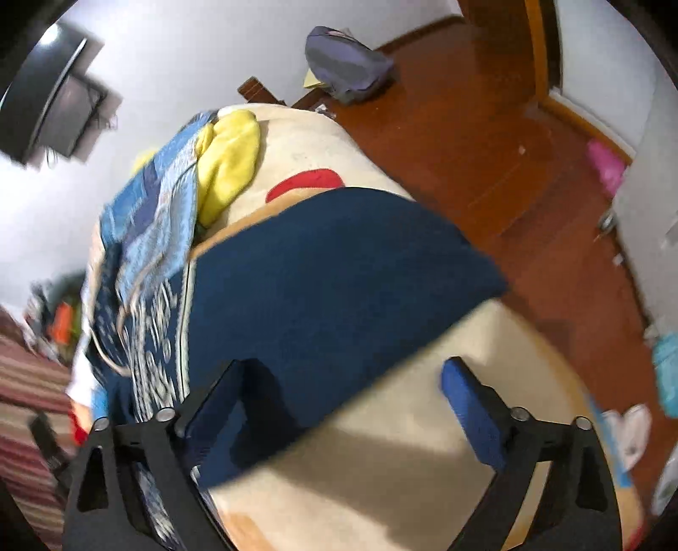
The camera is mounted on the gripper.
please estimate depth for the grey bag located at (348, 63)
0.873 metres

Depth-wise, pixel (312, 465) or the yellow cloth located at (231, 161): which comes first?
pixel (312, 465)

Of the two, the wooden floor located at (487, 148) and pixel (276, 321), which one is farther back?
the wooden floor located at (487, 148)

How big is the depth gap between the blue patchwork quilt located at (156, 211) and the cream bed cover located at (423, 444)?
0.230 metres

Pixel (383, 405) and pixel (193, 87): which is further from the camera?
pixel (193, 87)

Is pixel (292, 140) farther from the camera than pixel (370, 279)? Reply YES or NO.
YES

